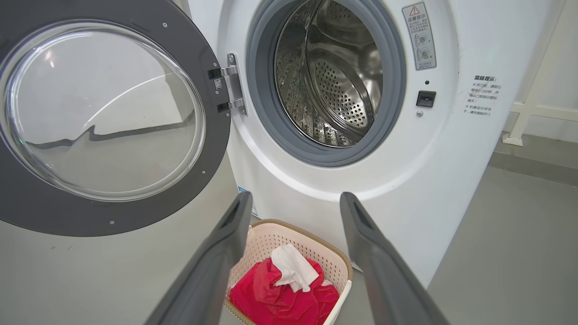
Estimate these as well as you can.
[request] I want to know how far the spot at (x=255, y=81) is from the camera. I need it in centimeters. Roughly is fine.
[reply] 50
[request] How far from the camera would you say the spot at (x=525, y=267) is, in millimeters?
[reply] 555
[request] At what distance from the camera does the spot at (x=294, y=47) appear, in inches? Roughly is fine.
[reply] 27
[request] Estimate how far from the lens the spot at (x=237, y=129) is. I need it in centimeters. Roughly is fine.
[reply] 60
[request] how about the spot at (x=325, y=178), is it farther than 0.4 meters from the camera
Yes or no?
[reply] yes
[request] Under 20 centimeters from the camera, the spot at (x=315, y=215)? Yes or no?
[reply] no
